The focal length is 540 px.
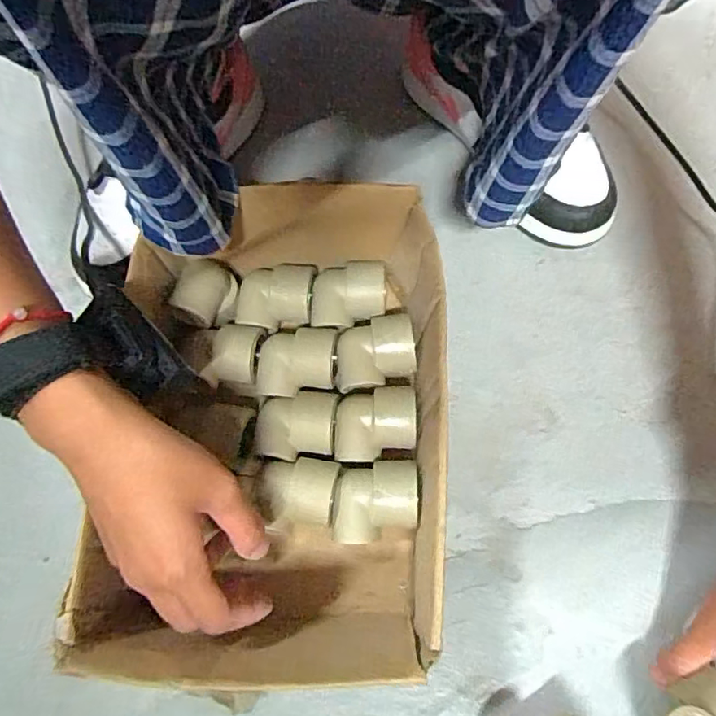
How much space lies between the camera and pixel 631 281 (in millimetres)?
455

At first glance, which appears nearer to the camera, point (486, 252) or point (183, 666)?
point (183, 666)

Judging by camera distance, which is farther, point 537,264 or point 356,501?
point 537,264

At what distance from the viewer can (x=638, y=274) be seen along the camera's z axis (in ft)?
1.501

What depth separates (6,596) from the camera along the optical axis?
0.388m

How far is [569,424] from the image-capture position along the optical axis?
1.357ft

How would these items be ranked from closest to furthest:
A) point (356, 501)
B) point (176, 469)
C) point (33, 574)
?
point (176, 469)
point (356, 501)
point (33, 574)

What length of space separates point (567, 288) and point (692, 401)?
0.421ft

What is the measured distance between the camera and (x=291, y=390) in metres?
0.396

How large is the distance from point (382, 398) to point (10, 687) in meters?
0.315

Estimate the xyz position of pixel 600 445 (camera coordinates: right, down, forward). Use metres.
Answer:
(0.182, 0.066, 0.408)

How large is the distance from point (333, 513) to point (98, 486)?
5.88 inches

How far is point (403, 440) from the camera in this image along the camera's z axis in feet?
1.245

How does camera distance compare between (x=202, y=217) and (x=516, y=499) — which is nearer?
(x=202, y=217)

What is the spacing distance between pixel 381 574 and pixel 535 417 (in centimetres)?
16.3

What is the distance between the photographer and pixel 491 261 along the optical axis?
1.531ft

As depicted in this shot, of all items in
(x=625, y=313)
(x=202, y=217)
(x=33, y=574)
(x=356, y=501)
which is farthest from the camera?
(x=625, y=313)

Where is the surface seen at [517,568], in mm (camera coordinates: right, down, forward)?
(111, 147, 379)

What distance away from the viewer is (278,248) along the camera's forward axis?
0.413 m

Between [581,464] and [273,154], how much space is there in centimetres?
37.8

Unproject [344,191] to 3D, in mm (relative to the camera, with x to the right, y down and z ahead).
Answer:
(-9, -114, 374)

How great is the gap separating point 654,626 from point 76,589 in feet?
1.177

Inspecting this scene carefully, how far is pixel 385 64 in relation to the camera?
516 mm
